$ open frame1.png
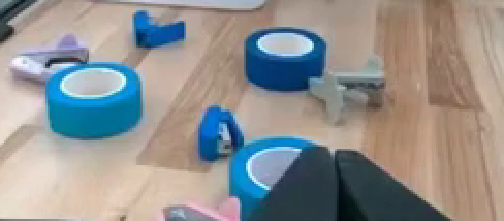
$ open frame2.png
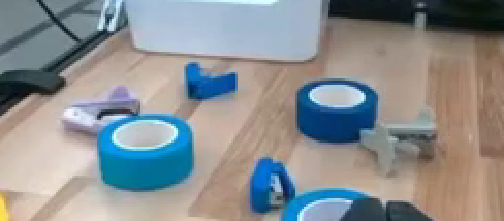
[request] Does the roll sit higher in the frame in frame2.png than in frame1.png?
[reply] no
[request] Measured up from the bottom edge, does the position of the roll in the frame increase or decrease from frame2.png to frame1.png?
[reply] increase
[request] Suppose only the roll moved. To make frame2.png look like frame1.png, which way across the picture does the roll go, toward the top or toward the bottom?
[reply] toward the top
